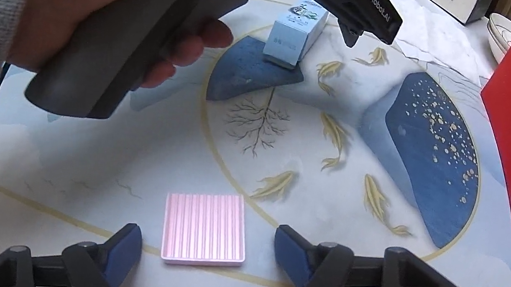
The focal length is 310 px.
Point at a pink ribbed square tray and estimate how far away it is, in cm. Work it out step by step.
Pixel: (203, 229)
Opposite edges: (163, 229), (244, 230)
Size in pixels = √((244 - 163)² + (230 - 229)²) = 81 px
True size ≈ 4.3 cm
Distance from the camera = focal length · true size / size in pixels = 310 · 4.3 / 81 = 16.5 cm
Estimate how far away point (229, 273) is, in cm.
15.4
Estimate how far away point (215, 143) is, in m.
0.200
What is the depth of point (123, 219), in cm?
16.9
